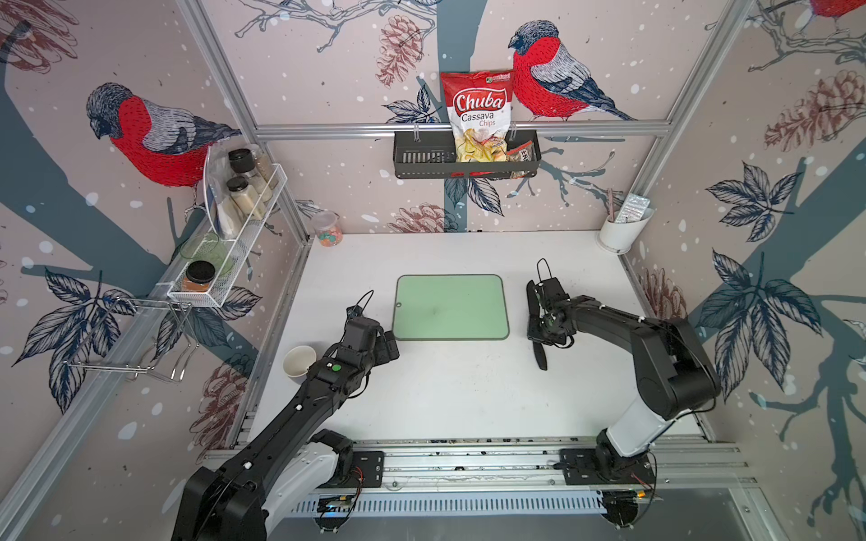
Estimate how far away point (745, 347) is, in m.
0.745
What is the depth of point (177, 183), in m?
0.716
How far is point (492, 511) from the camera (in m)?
0.701
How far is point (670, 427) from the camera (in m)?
0.539
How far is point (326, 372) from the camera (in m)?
0.585
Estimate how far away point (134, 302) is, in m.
0.615
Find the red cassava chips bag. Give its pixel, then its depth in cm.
(479, 103), 80.5 cm
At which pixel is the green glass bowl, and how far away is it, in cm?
(205, 247), 71.6 cm
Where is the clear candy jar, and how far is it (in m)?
(329, 231), 1.189 m
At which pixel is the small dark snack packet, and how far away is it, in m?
(524, 153), 0.870 m
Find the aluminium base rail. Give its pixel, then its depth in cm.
(426, 466), 75.9 cm
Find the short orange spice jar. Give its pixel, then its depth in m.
(199, 275), 0.600 m
